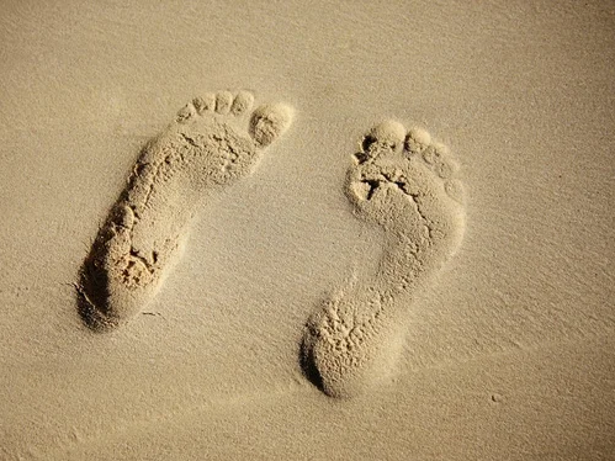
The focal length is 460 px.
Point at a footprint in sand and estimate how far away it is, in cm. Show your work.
Pixel: (404, 266)
Edge pixels: (340, 395), (427, 133)
Size in the image = sqrt((427 - 340)**2 + (395 - 133)**2) = 276 px
Physical size ~ 24.3 cm
Distance = focal length * physical size / size in the image = 460 * 24.3 / 276 = 40.5 cm
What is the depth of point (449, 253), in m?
0.40
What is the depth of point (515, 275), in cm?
40.8
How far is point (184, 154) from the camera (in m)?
0.41
